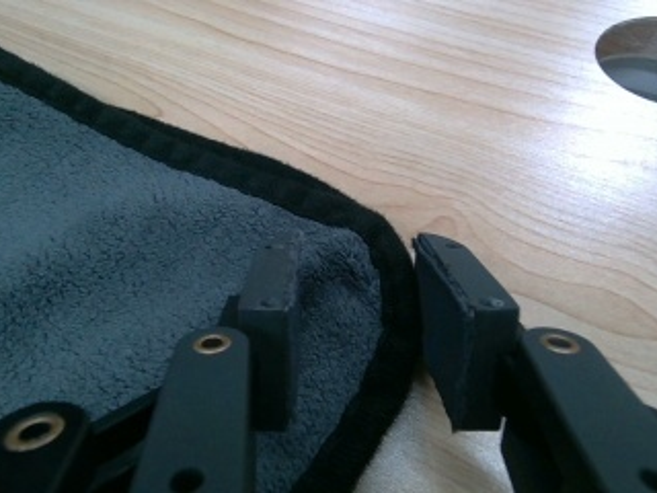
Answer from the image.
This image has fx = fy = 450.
Input: Depth to the spot at pixel [536, 370], please. (Unit: meters) Digits only.
Output: 0.063
Input: Along the viewing direction, how far away is the spot at pixel [370, 385] (meters)? Digits only.
Output: 0.085
Input: Can you tell me whether the spot at pixel [163, 280] or the spot at pixel [181, 350] is closer to the camera?
Output: spot at pixel [181, 350]
Input: Could you work out the distance between the spot at pixel [370, 385] and the spot at pixel [163, 280] (meters)? Digits only.
Output: 0.050
Input: Give the range difference of the spot at pixel [538, 29] relative to the spot at pixel [580, 214]. (Unit: meters) Digits only.
Output: 0.045
Input: Need depth of the spot at pixel [54, 206] from the camera. (Unit: meters) Digits only.
Output: 0.115
Input: How far apart, point to point, are the spot at pixel [54, 206] and the spot at pixel [580, 214] (meters)? Digits only.
Output: 0.142
